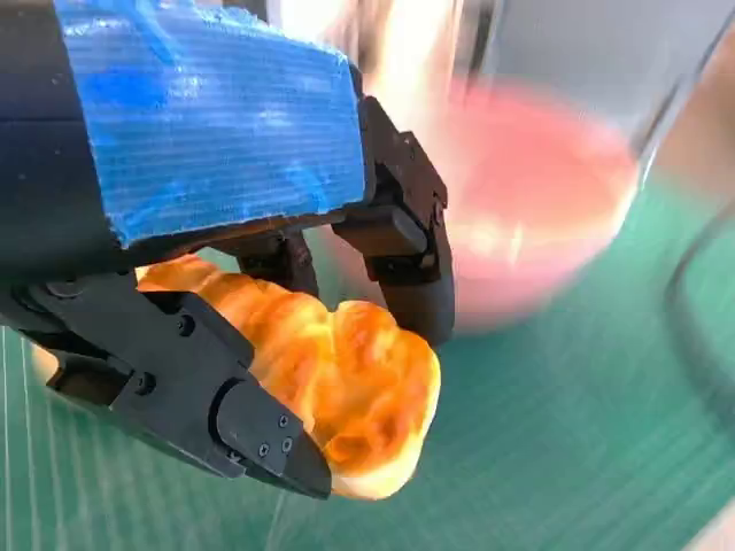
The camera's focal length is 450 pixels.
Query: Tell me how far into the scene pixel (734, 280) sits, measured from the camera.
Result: approximately 32.4 cm
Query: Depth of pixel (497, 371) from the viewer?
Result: approximately 26.3 cm
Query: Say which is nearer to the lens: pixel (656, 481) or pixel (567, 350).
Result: pixel (656, 481)
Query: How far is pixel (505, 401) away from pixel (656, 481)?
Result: approximately 7.8 cm
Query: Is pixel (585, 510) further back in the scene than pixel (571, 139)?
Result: nope
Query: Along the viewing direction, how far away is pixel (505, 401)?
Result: approximately 24.9 cm
